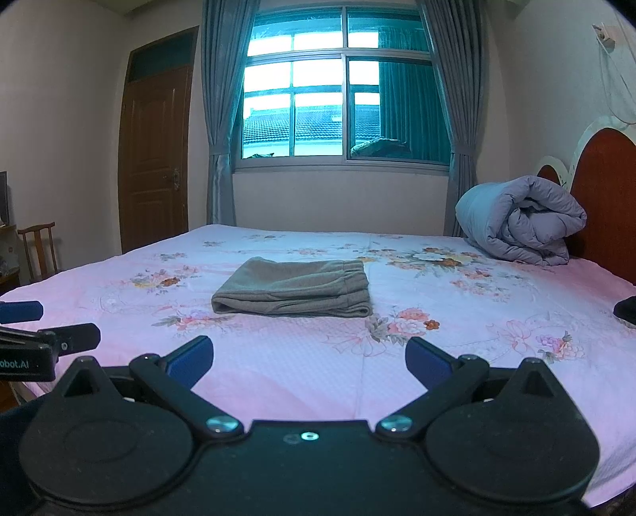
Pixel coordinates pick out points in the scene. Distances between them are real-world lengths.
1. How distant is the spot at pixel (244, 302) from the spot at pixel (240, 156)?
Roughly 1.83 m
2. Is the spot at pixel (240, 156) set back farther from the camera than the spot at pixel (244, 302)? Answer yes or no.
Yes
3. How far away from the viewer does the spot at pixel (350, 62) sit?
Roughly 1.76 m
4. Camera-to-spot at pixel (82, 119) range?
Roughly 1.65 m
5. How much distance separates the camera from the spot at pixel (389, 168)?
Roughly 1.85 m
6. How far away does the spot at pixel (393, 170) sit from the point where this was shot?
Roughly 1.85 m
7. Determine whether the spot at pixel (237, 26) is positioned at a distance of less than 3.5 m from the camera. Answer yes or no.
Yes
8. If I drew a straight line from the spot at pixel (389, 168) to the spot at pixel (393, 170), how long would it be?
Roughly 0.03 m
